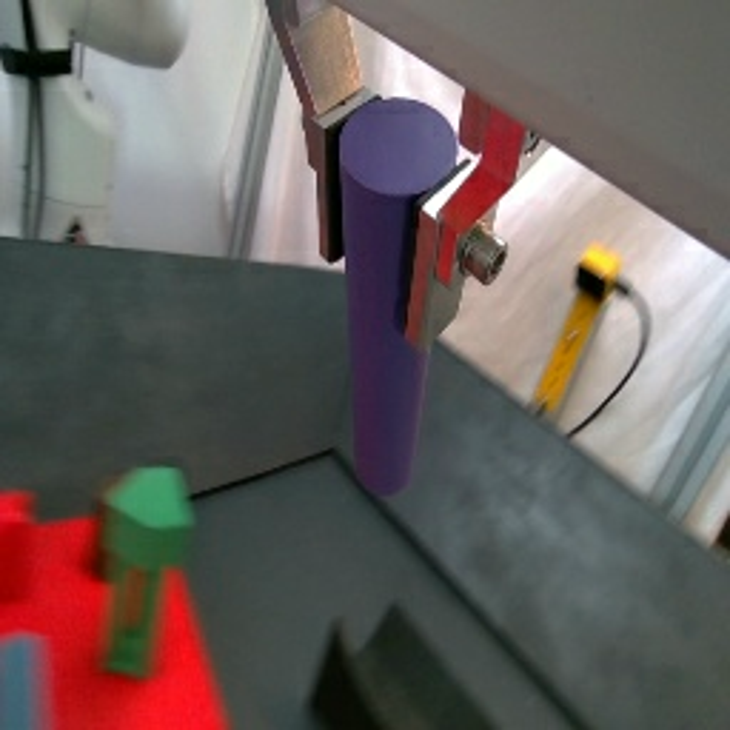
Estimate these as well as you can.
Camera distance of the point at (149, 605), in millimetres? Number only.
266
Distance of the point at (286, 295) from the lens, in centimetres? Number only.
62.5
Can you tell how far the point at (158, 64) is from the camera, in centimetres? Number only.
58.1
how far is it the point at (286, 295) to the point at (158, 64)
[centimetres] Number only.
28.0
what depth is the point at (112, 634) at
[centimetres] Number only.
27.3
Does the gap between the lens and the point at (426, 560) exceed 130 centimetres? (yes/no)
No.
